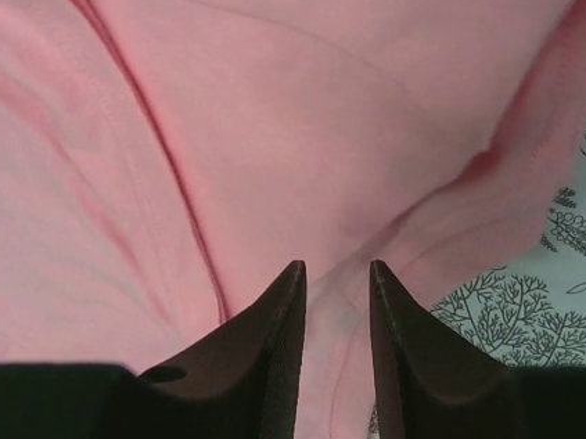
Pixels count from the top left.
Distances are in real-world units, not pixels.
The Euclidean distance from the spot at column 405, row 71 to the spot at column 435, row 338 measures 8.1cm.
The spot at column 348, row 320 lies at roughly 20.2cm from the camera.
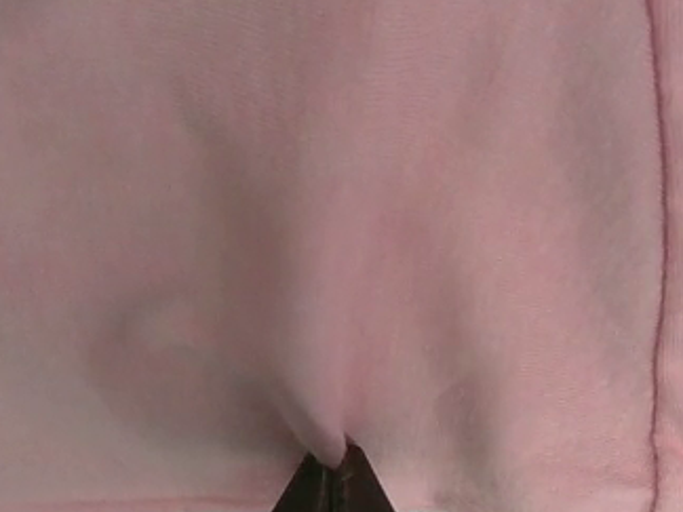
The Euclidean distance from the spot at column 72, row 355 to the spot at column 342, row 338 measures 4.2cm.
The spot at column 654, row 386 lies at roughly 13.7cm from the camera.
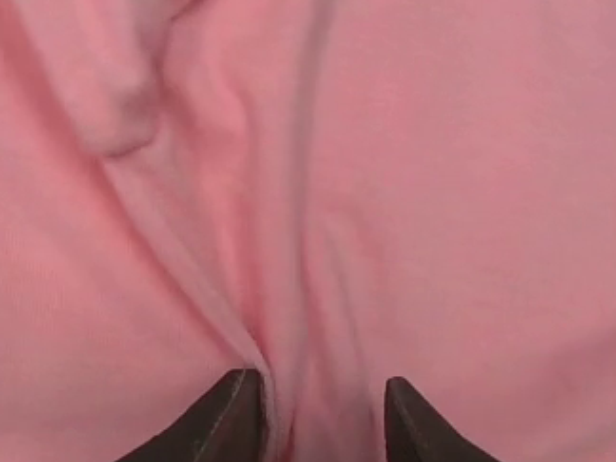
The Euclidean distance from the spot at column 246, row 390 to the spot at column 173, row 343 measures 2.6cm.
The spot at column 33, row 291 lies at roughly 14.7cm from the camera.
